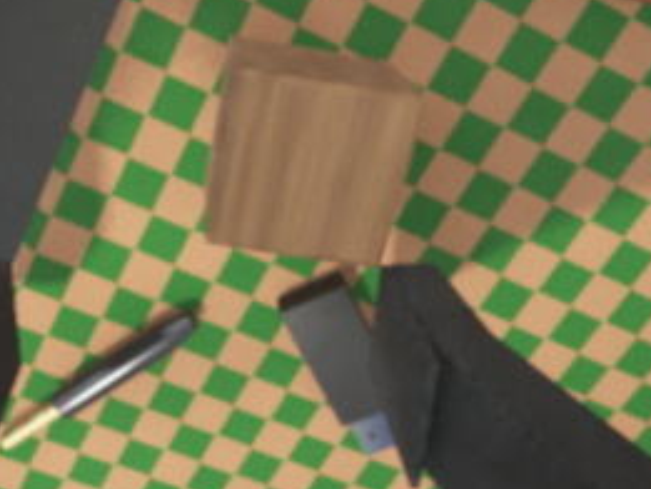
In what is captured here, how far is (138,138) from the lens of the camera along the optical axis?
142 mm

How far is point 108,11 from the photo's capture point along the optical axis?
0.71m

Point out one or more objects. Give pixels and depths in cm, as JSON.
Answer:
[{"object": "plug", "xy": [108, 375], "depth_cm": 15.7}, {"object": "cube", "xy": [308, 153], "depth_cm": 11.7}]

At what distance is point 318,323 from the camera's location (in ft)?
0.52

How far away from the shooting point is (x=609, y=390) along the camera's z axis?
0.19 metres

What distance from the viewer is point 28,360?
0.527 ft

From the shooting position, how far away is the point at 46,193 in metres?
0.14
